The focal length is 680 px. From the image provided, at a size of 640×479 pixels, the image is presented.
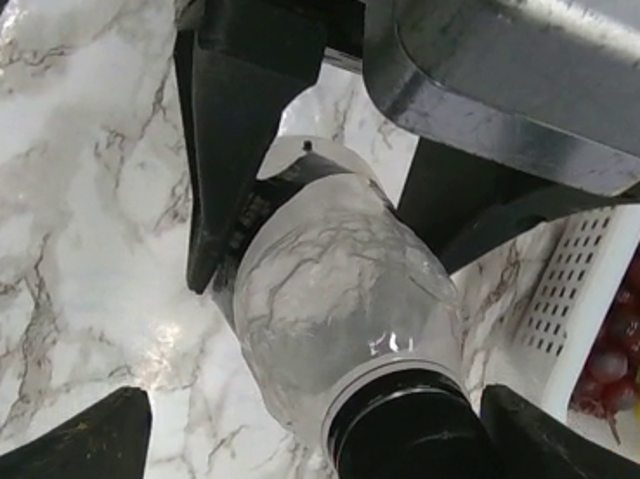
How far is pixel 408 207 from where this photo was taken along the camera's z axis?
0.227 meters

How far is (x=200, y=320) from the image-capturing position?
1.210 feet

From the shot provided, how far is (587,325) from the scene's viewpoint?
1.029 feet

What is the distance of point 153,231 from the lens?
0.359m

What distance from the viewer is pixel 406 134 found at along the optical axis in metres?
0.394

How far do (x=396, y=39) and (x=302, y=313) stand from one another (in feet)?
0.273

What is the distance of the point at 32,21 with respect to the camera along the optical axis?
1.109ft

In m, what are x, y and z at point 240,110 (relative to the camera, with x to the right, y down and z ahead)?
(-0.017, -0.027, 0.147)

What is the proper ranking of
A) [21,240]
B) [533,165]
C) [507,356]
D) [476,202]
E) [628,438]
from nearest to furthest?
[533,165]
[476,202]
[21,240]
[628,438]
[507,356]

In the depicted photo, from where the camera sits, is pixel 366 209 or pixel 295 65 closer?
pixel 295 65

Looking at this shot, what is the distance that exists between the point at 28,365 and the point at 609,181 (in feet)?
1.070

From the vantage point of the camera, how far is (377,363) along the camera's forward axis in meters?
0.130

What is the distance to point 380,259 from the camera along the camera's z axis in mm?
151

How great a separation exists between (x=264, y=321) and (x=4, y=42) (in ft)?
0.823

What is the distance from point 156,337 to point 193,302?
0.087 feet

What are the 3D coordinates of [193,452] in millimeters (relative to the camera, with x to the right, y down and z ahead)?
(-71, 119, 372)

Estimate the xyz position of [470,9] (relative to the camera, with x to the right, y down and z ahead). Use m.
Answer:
(0.014, -0.022, 0.067)

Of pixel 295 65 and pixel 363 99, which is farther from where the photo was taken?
pixel 363 99

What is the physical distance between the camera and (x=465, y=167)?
19.7 cm

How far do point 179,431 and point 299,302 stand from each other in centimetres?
24.8

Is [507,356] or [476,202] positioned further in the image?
[507,356]

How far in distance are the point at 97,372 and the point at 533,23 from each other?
1.091ft

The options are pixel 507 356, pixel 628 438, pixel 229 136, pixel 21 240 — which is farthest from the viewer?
pixel 507 356
